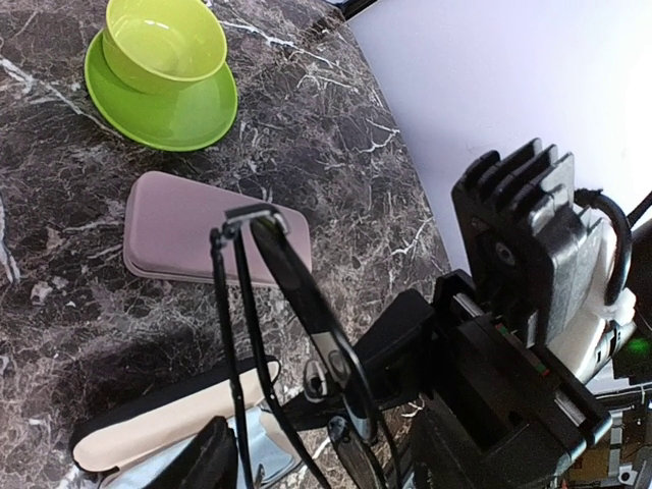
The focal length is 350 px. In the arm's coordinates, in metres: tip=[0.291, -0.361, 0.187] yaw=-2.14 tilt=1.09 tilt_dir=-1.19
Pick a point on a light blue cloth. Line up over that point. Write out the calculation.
Light blue cloth: pixel (277, 463)
Going straight down, the gripper lands at: (160, 399)
Gap right in the picture ≈ 0.116 m
Gap up in the picture ≈ -0.057 m
Picture right, in the arm's axes = (cos(yaw), sin(yaw)) = (cos(-2.14), sin(-2.14)) = (-0.539, -0.842)
Picture up, in the arm's axes = (-sin(yaw), cos(yaw)) = (0.842, -0.539)
Move = gap right × picture right + gap up × picture up = 0.116 × (-0.539, -0.842) + (-0.057) × (0.842, -0.539) = (-0.111, -0.067) m
New position = tip + move = (0.291, -0.361) + (-0.111, -0.067) = (0.180, -0.428) m
Distance to move = √((-0.111)² + (-0.067)²) = 0.130 m
Lined up before the move (within 0.02 m)? 0.130 ≥ 0.02, so no
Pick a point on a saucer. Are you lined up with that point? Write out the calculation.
Saucer: pixel (186, 119)
Going straight down, the gripper lands at: (160, 399)
Gap right in the picture ≈ 0.003 m
Gap up in the picture ≈ 0.224 m
Picture right, in the arm's axes = (cos(yaw), sin(yaw)) = (cos(-2.14), sin(-2.14)) = (-0.539, -0.842)
Picture up, in the arm's axes = (-sin(yaw), cos(yaw)) = (0.842, -0.539)
Move = gap right × picture right + gap up × picture up = 0.003 × (-0.539, -0.842) + 0.224 × (0.842, -0.539) = (0.187, -0.123) m
New position = tip + move = (0.291, -0.361) + (0.187, -0.123) = (0.478, -0.484) m
Distance to move = √(0.187² + (-0.123)²) = 0.224 m
Lined up (within 0.02 m)? 0.224 ≥ 0.02, so no
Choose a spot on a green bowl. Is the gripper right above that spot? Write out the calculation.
Green bowl: pixel (164, 46)
Going straight down, the gripper lands at: (160, 399)
Gap right in the picture ≈ -0.043 m
Gap up in the picture ≈ 0.287 m
Picture right, in the arm's axes = (cos(yaw), sin(yaw)) = (cos(-2.14), sin(-2.14)) = (-0.539, -0.842)
Picture up, in the arm's axes = (-sin(yaw), cos(yaw)) = (0.842, -0.539)
Move = gap right × picture right + gap up × picture up = -0.043 × (-0.539, -0.842) + 0.287 × (0.842, -0.539) = (0.265, -0.118) m
New position = tip + move = (0.291, -0.361) + (0.265, -0.118) = (0.556, -0.479) m
Distance to move = √(0.265² + (-0.118)²) = 0.290 m
Lined up (within 0.02 m)? 0.290 ≥ 0.02, so no
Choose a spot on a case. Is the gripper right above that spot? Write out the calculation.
Case: pixel (173, 211)
Going straight down, the gripper lands at: (160, 399)
Gap right in the picture ≈ 0.002 m
Gap up in the picture ≈ 0.125 m
Picture right, in the arm's axes = (cos(yaw), sin(yaw)) = (cos(-2.14), sin(-2.14)) = (-0.539, -0.842)
Picture up, in the arm's axes = (-sin(yaw), cos(yaw)) = (0.842, -0.539)
Move = gap right × picture right + gap up × picture up = 0.002 × (-0.539, -0.842) + 0.125 × (0.842, -0.539) = (0.104, -0.069) m
New position = tip + move = (0.291, -0.361) + (0.104, -0.069) = (0.395, -0.430) m
Distance to move = √(0.104² + (-0.069)²) = 0.125 m
Lined up (within 0.02 m)? 0.125 ≥ 0.02, so no
